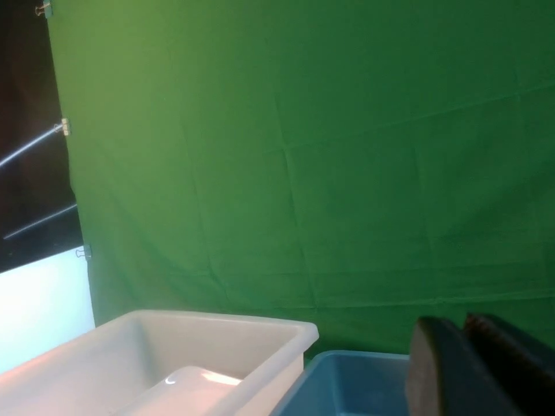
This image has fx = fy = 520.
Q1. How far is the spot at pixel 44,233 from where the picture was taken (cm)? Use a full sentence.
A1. From the viewpoint of this photo, the spot at pixel 44,233 is 114.8 centimeters away.

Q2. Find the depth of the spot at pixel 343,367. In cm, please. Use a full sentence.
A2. The depth of the spot at pixel 343,367 is 77.9 centimeters.

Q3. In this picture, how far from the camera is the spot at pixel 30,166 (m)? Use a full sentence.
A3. From the viewpoint of this photo, the spot at pixel 30,166 is 1.142 meters away.

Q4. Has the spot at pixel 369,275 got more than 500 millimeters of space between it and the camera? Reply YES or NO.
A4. YES.

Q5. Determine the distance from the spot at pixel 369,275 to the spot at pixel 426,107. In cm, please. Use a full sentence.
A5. The vector from the spot at pixel 369,275 to the spot at pixel 426,107 has a length of 24.6 centimeters.

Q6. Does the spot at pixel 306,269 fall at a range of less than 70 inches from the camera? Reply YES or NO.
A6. YES.

